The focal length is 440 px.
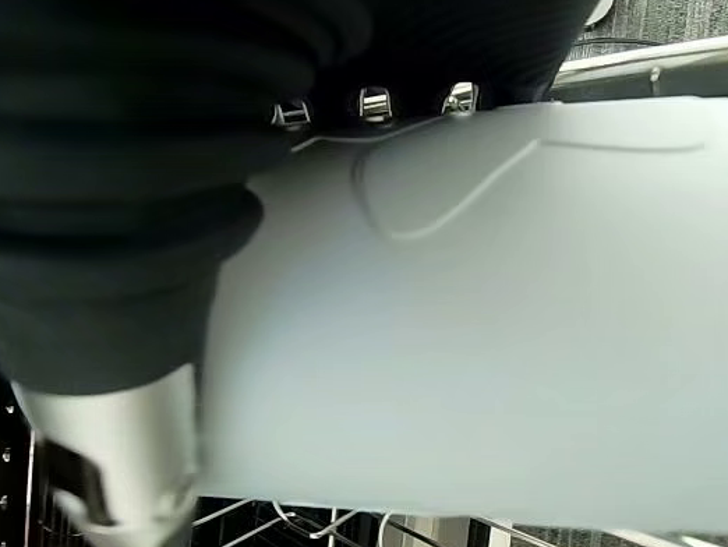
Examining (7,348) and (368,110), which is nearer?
(7,348)

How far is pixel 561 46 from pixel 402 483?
0.089m

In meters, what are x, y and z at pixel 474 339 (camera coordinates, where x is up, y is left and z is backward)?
(-0.012, -0.020, -0.080)

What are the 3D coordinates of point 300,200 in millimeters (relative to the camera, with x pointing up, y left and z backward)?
(14, 12, -85)

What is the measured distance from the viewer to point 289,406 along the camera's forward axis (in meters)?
0.087

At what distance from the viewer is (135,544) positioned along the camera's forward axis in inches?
3.11

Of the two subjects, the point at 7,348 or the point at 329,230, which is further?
the point at 329,230

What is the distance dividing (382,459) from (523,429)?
28 millimetres

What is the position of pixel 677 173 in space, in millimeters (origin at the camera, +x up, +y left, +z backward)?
(17, -53, -74)

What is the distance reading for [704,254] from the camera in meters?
0.072

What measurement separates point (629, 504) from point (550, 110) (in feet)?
0.252

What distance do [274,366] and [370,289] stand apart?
24mm

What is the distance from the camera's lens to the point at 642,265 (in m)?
0.073

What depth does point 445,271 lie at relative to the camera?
78 mm

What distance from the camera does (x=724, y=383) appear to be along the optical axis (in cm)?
7.5

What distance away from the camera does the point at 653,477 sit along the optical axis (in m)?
0.083

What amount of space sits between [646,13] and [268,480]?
3.187 feet

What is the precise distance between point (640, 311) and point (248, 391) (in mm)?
72

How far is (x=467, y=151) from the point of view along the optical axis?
8.2 centimetres

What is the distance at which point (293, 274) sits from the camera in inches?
3.34
